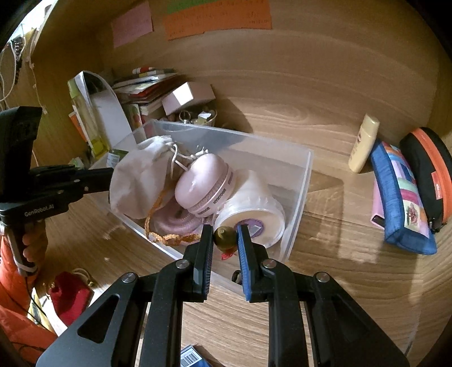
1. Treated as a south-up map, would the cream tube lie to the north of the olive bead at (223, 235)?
No.
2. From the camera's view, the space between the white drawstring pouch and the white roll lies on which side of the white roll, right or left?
Left.
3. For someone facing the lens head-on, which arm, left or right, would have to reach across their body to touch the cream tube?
Right.
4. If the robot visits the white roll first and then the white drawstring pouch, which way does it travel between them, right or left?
Left.
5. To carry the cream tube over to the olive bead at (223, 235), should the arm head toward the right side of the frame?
No.
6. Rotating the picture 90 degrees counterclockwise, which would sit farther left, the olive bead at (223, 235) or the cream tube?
The cream tube.
